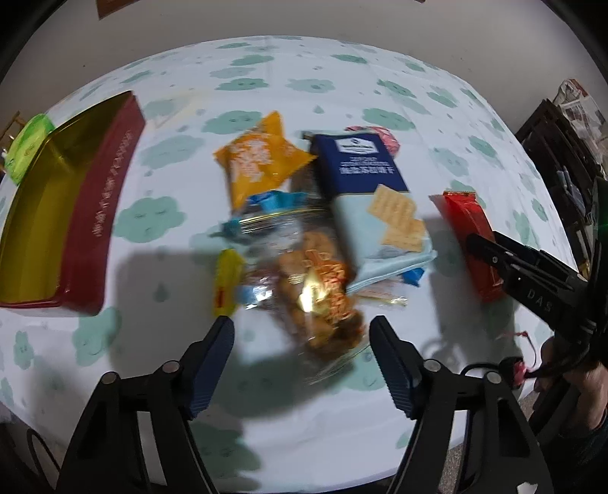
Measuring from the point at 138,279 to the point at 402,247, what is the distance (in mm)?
178

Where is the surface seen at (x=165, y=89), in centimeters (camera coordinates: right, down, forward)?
(-20.1, -24.5, 22.8)

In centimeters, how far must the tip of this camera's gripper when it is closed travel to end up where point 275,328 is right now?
2.3

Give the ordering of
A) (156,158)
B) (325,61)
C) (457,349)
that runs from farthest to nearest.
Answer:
(325,61) > (156,158) > (457,349)

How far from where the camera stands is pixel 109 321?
0.413 ft

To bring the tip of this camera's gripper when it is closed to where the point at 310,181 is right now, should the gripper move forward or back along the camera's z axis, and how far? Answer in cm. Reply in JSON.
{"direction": "forward", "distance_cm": 2.2}

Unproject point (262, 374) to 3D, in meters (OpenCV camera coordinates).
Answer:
(-0.025, 0.072, 0.130)

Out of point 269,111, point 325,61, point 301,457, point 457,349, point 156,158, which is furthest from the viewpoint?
point 325,61

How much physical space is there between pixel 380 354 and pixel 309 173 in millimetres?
123

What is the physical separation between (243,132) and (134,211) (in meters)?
0.13

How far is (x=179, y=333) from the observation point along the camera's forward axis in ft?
0.44

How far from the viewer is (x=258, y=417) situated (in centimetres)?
12.0

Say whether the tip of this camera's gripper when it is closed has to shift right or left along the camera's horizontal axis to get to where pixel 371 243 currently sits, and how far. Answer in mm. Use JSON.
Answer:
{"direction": "right", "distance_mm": 36}

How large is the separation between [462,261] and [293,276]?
0.525ft

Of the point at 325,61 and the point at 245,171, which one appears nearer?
the point at 245,171

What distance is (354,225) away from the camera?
0.12 m

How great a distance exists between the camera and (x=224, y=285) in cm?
12.8

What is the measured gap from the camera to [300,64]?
0.896ft

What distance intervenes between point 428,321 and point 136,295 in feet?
0.71

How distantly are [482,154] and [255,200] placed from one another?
341 mm

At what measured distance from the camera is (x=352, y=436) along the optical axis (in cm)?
11.9

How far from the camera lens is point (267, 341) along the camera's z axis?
0.14m

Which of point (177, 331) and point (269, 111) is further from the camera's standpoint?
point (269, 111)

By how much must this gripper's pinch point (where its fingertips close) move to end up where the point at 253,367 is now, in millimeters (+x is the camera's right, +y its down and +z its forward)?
(-31, 33, 1)

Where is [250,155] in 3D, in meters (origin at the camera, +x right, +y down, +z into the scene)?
(-0.040, -0.077, 0.162)

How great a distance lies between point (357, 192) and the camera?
0.434ft
